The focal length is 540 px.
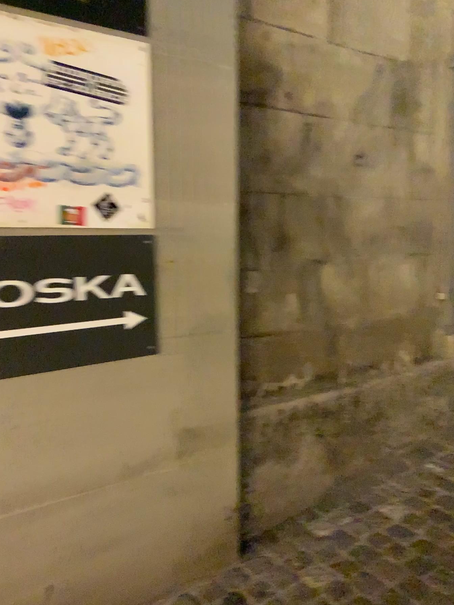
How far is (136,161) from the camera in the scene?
5.53ft

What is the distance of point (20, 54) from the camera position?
1.46m

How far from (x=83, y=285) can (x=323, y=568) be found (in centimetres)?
138

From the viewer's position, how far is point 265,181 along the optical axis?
2.14m

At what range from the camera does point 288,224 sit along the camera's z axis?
2.23 meters

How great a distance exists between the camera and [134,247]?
5.64 feet

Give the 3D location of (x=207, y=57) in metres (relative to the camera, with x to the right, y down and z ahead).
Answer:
(-0.07, -0.84, 1.81)

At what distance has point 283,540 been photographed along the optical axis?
2200mm

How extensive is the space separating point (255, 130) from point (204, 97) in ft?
1.06

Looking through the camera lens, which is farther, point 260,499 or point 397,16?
point 397,16

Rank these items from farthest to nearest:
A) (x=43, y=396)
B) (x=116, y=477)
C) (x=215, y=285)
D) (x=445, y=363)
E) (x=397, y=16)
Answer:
(x=445, y=363) > (x=397, y=16) > (x=215, y=285) > (x=116, y=477) > (x=43, y=396)

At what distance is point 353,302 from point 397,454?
0.85m

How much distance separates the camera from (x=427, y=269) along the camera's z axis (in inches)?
111

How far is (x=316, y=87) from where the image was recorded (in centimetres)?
223

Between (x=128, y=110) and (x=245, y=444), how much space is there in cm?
135

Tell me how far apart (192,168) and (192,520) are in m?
1.27

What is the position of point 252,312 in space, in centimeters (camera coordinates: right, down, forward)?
(10, 4, 217)

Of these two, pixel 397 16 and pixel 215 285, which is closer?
pixel 215 285

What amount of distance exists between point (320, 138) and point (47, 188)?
1243mm

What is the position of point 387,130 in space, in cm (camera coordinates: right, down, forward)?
(75, -81, 251)

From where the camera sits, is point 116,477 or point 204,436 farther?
point 204,436

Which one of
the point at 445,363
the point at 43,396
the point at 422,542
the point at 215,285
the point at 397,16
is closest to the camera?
the point at 43,396

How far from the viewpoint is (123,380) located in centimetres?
175
